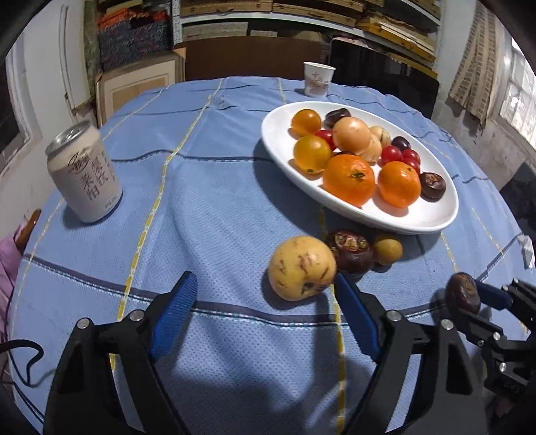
Real-world size check: the pale yellow speckled fruit near (301, 267) or the small yellow-brown round fruit near (387, 248), which is smaller?

small yellow-brown round fruit

Seen from the camera, does the plate near (277, 133) have to move closer or farther to get over to the small yellow-brown round fruit near (387, 248)?

closer

Does the pale yellow speckled fruit near (301, 267) have to move farther from or closer to the camera to get to the plate near (277, 133)?

farther

To get the pale yellow speckled fruit near (301, 267) over to the small yellow-brown round fruit near (387, 248), would it have to go right or left in the image?

right

